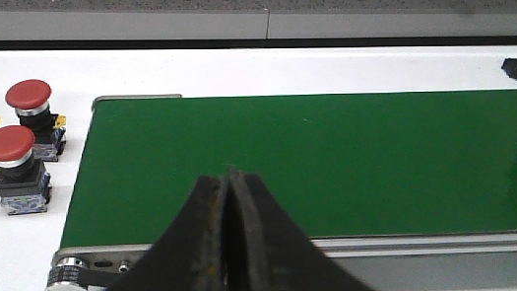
Prompt: Estimate the width of the red button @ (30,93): is it above 60mm? Reply YES or NO.
Response: NO.

Prompt: Does the red button need to be pushed right or left to be horizontally centred in the photo?
Response: Right.

